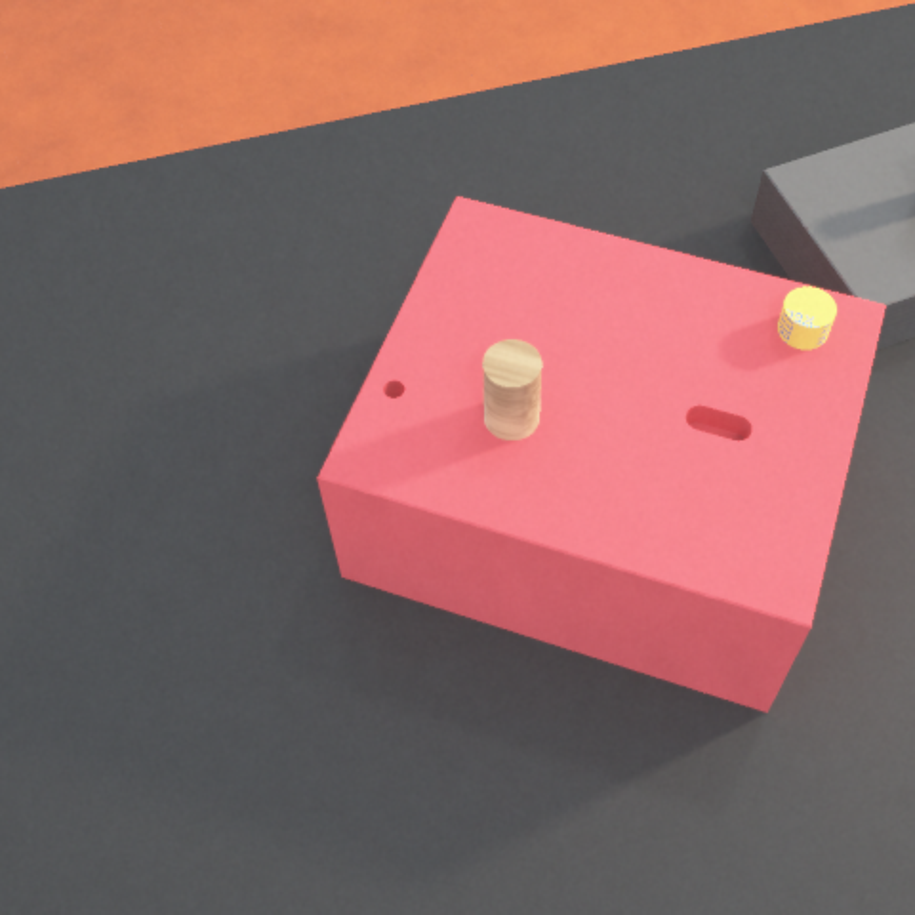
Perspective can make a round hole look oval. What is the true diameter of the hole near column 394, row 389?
0.6 centimeters
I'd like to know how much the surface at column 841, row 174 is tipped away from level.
0 deg
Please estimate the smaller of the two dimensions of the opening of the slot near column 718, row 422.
0.8 centimeters
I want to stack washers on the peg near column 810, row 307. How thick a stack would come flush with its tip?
1.0 centimeters
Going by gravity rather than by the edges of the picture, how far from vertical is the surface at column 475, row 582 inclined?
0 deg
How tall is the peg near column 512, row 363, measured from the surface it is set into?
2.3 centimeters
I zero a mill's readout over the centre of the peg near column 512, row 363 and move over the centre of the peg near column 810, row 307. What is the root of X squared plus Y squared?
8.3 centimeters
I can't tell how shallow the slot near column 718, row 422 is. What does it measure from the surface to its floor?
0.8 centimeters
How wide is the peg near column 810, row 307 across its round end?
1.4 centimeters
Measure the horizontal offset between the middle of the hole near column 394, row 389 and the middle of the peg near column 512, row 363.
3.2 centimeters
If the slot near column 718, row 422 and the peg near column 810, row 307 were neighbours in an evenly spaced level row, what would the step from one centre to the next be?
3.9 centimeters
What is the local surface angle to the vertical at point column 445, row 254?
90 deg
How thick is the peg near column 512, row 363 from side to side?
1.4 centimeters
